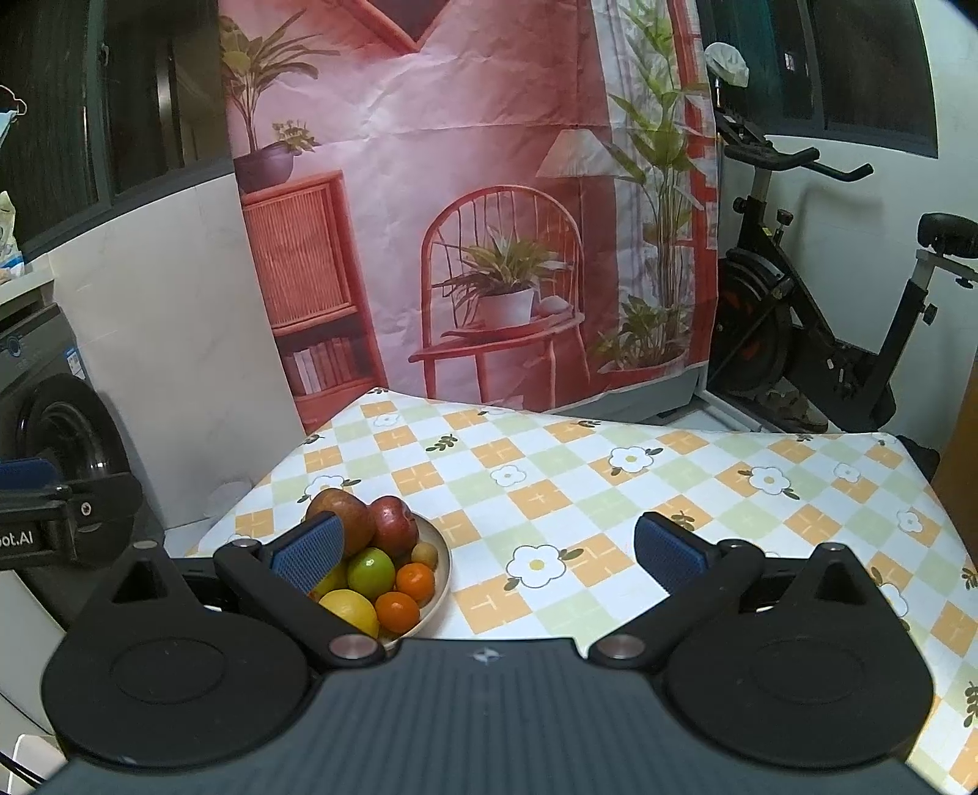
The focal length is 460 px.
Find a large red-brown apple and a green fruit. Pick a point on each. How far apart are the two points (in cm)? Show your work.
Large red-brown apple: pixel (395, 536), depth ≈ 40.5 cm
Green fruit: pixel (371, 570), depth ≈ 36.5 cm
Difference across the image ≈ 2.5 cm
Depth difference = 40.5 − 36.5 = 4.0 cm
Total distance = √(difference across the image² + depth difference²) = √(2.5² + 4.0²) = 4.7 cm
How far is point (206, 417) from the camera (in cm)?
115.5
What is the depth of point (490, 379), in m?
1.105
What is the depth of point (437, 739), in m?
0.039
